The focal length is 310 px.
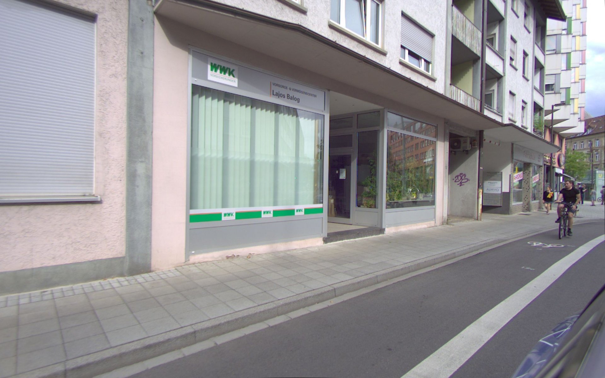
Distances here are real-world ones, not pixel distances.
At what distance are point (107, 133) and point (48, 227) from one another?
1.35 metres

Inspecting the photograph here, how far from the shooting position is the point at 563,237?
32.3 feet

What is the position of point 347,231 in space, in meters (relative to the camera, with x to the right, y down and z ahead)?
(1.20, 1.08, 7.63)

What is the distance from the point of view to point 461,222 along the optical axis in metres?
10.6

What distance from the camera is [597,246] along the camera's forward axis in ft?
27.0

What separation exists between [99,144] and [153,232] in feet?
4.53

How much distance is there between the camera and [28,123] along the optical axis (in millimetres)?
3783

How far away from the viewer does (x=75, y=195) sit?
401cm

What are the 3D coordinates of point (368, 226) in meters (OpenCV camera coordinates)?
(1.87, 1.07, 8.38)

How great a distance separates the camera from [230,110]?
18.2 ft

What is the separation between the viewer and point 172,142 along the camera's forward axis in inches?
190

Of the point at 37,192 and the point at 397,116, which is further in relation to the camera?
the point at 397,116

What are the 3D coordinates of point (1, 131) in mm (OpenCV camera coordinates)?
(-3442, -600, 3630)

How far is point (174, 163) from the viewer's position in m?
4.83

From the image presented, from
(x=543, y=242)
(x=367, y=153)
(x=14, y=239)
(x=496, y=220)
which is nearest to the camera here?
(x=14, y=239)

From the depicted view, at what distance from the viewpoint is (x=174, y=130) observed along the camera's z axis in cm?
485

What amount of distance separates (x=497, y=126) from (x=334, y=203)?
25.4 ft

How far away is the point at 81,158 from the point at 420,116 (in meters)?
9.09

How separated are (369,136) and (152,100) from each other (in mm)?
10499

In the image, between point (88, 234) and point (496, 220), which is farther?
point (496, 220)

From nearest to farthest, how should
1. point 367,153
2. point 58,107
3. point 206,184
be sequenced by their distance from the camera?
point 58,107 < point 206,184 < point 367,153

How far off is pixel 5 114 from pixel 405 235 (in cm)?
810
